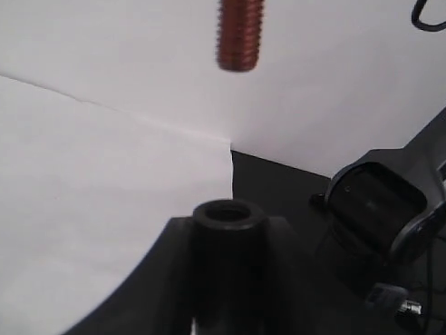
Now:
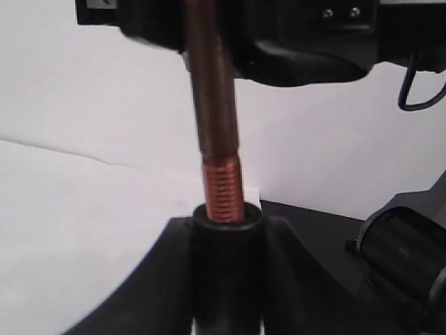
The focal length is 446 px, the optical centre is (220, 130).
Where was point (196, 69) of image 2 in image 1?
moved
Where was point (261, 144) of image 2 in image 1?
[236, 95]
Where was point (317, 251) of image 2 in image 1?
[283, 203]
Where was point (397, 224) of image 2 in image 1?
[367, 179]
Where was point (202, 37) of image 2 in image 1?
moved
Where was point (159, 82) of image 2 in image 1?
[135, 19]
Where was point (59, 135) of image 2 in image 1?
[24, 68]
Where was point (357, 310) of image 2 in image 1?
on the gripper
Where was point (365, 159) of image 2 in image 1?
[338, 117]
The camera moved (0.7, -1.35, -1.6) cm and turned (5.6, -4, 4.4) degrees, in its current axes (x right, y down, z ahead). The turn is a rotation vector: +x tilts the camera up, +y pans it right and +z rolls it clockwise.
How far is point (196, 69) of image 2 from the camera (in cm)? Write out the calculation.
In image 1: it moved, so can't triangulate
Depth: about 9.9 cm
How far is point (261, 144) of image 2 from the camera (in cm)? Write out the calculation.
In image 1: (236, 95)
Lens distortion: small
With the camera's turn undone = (236, 95) rotated by (-5.6, 4, -4.4) degrees = (266, 136)
Parallax in y = 136 - 144 = -8 px, too small to triangulate
Depth: about 73.5 cm
